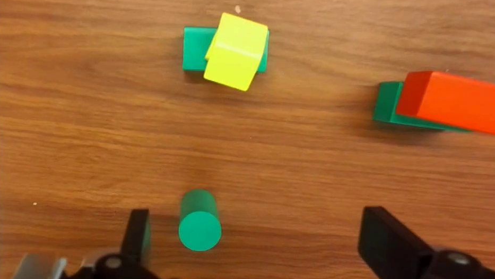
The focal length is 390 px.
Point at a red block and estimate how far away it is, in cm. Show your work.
Pixel: (468, 101)
Edge pixels: (454, 126), (465, 77)
Size in the image = √((465 - 454)² + (126 - 77)²) = 50 px
Real size ≈ 3.1 cm
Depth = focal length · real size / size in the image = 390 · 3.1 / 50 = 24.2 cm
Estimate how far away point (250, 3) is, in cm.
30.0
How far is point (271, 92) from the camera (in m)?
0.314
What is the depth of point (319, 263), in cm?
34.6
